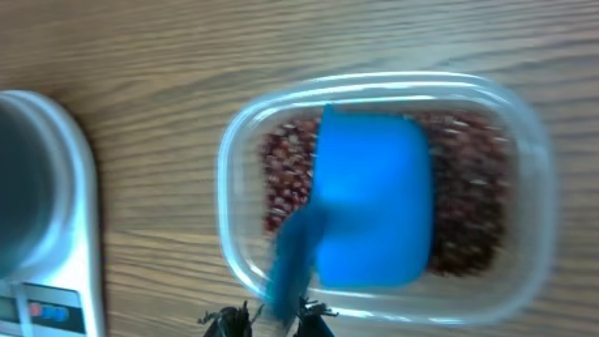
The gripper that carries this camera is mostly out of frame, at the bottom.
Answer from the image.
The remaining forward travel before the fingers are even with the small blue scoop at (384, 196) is 10.0 cm.
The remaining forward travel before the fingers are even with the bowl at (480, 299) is 8.4 cm.
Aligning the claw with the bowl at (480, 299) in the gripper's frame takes 9.4 cm to the right and 6.3 cm down.
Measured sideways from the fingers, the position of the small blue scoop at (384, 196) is 4.8 cm to the right.
